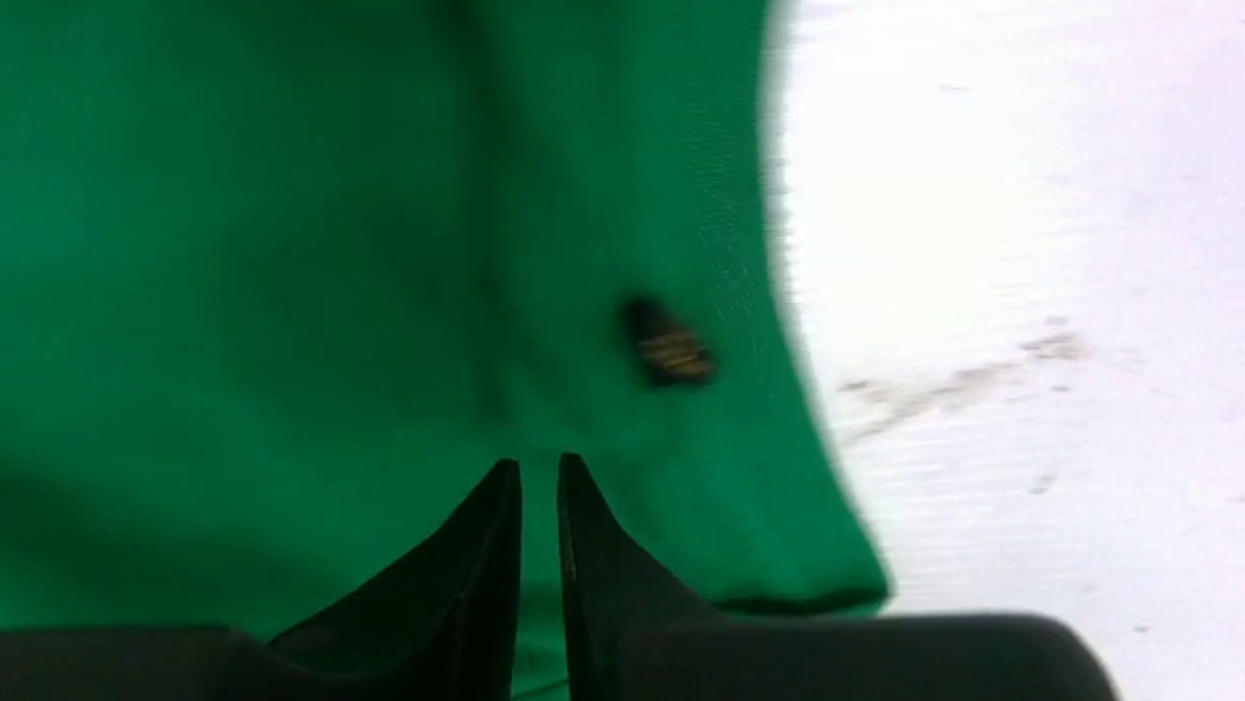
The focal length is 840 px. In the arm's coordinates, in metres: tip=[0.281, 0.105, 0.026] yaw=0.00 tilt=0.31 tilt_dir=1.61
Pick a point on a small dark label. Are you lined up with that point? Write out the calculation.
Small dark label: pixel (670, 346)
Where the gripper would land: (540, 449)
Error right in the image ≈ 0.023 m
Error up in the image ≈ 0.022 m
Image right, in the arm's axes = (cos(yaw), sin(yaw)) = (cos(0.00), sin(0.00)) = (1.000, 0.000)
Image up, in the arm's axes = (-sin(yaw), cos(yaw)) = (0.000, 1.000)
Move = error right × image right + error up × image up = 0.023 × (1.000, 0.000) + 0.022 × (0.000, 1.000) = (0.023, 0.022) m
New position = tip + move = (0.281, 0.105) + (0.023, 0.022) = (0.304, 0.127) m
Length of the move = √(0.023² + 0.022²) = 0.032 m
Lined up (within 0.02 m)? 0.032 ≥ 0.02, so no
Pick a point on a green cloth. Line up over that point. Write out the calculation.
Green cloth: pixel (203, 169)
Where the gripper would land: (540, 449)
Error right in the image ≈ -0.048 m
Error up in the image ≈ 0.056 m
Image right, in the arm's axes = (cos(yaw), sin(yaw)) = (cos(0.00), sin(0.00)) = (1.000, 0.000)
Image up, in the arm's axes = (-sin(yaw), cos(yaw)) = (0.000, 1.000)
Move = error right × image right + error up × image up = -0.048 × (1.000, 0.000) + 0.056 × (0.000, 1.000) = (-0.048, 0.056) m
New position = tip + move = (0.281, 0.105) + (-0.048, 0.056) = (0.233, 0.161) m
Length of the move = √((-0.048)² + 0.056²) = 0.074 m
Lined up before the move (within 0.02 m)? 0.074 ≥ 0.02, so no
